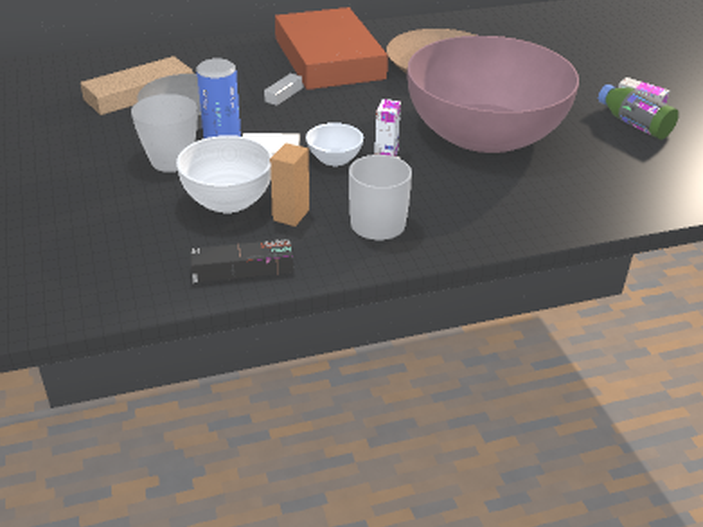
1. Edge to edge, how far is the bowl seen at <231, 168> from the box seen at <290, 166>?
about 0.5 inches
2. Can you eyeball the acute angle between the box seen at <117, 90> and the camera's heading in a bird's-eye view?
about 52 degrees
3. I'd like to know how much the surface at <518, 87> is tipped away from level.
about 51 degrees
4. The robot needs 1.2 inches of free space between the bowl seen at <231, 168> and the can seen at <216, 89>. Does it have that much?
yes
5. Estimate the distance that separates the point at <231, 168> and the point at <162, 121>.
about 5.5 inches
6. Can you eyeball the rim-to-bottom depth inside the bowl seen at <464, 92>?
about 3.6 inches
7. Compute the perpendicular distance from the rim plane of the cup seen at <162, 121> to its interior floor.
about 3.1 inches
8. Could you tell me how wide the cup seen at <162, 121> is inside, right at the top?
about 3.4 inches
